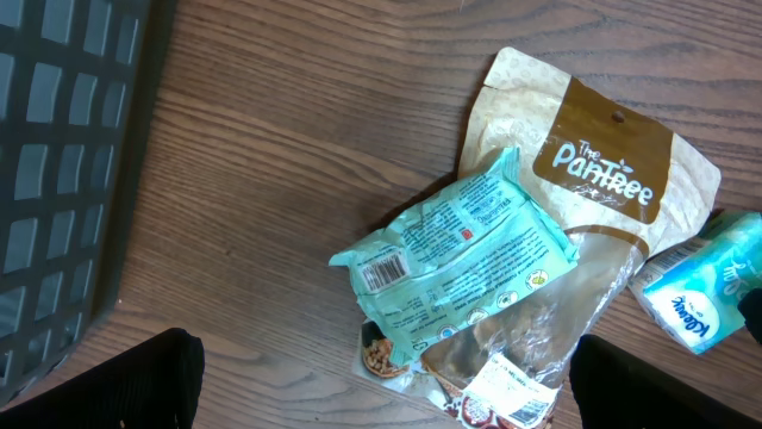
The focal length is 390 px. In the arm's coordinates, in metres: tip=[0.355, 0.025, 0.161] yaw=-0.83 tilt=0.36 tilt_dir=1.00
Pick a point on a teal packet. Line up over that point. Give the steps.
Teal packet: at (472, 249)
Spot straight below the gripper: (402, 248)
Error right in the picture ≈ 0.040 m
Error up in the picture ≈ 0.002 m
Picture right, in the arm's axes = (cos(yaw), sin(yaw)) = (cos(-0.83), sin(-0.83)) = (0.675, -0.738)
Picture up, in the arm's axes = (-sin(yaw), cos(yaw)) = (0.738, 0.675)
Move = error right × picture right + error up × picture up = 0.040 × (0.675, -0.738) + 0.002 × (0.738, 0.675) = (0.028, -0.028) m
Goal = tip + move = (0.355, 0.025) + (0.028, -0.028) = (0.383, -0.003) m
Distance to move = √(0.028² + (-0.028)²) = 0.040 m
Lined up to begin with (within 0.02 m)? 0.040 ≥ 0.02, so no
